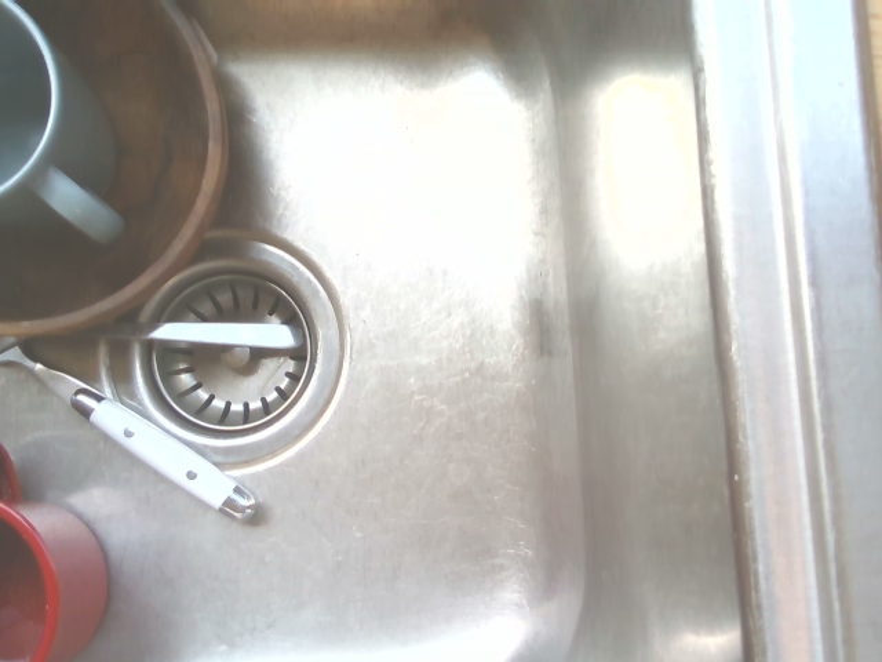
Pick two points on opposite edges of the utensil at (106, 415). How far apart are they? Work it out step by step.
Real size ≈ 13.9 cm
Endpoints: (8, 350), (253, 513)
Apparent size = √((253 − 8)² + (513 − 350)²) = 294 px
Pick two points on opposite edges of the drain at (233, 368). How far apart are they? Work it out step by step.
Real size ≈ 7.4 cm
Endpoints: (224, 277), (239, 429)
Apparent size = √((239 − 224)² + (429 − 277)²) = 153 px
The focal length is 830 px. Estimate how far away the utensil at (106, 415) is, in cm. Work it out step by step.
Distance from the camera = focal length × real size ÷ apparent size = 830 × 13.9 ÷ 294 = 39.2 cm
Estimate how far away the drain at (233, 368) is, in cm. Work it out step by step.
Distance from the camera = focal length × real size ÷ apparent size = 830 × 7.4 ÷ 153 = 40.1 cm
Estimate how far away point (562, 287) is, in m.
0.396
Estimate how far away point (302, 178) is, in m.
0.405
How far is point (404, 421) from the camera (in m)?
0.399
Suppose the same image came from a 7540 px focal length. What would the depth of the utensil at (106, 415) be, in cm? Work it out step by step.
Distance from the camera = focal length × real size ÷ apparent size = 7540 × 13.9 ÷ 294 = 356.5 cm
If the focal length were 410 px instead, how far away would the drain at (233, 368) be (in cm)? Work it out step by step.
Distance from the camera = focal length × real size ÷ apparent size = 410 × 7.4 ÷ 153 = 19.8 cm
